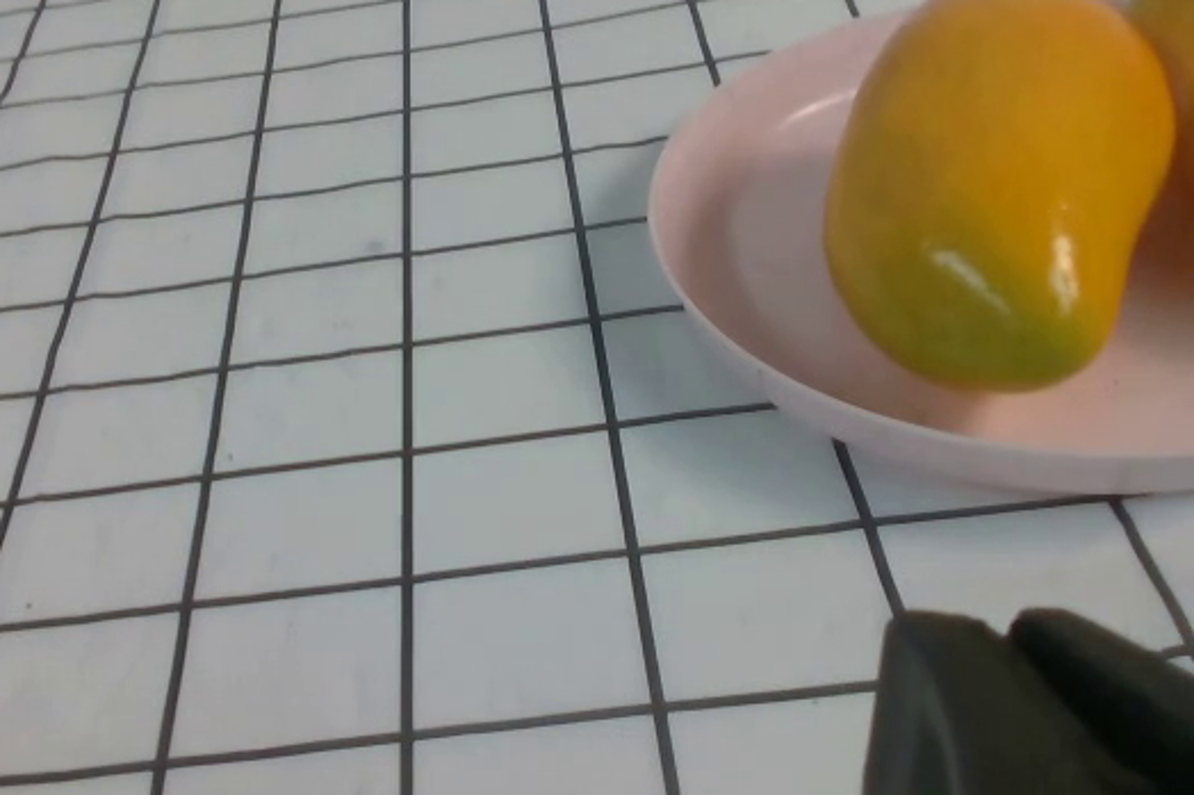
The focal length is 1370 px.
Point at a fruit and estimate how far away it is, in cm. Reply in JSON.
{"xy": [1001, 178], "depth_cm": 26.2}
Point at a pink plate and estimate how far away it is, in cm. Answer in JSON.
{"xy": [762, 294], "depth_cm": 33.1}
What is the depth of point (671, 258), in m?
0.33
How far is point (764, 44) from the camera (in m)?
0.43
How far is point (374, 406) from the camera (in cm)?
33.1
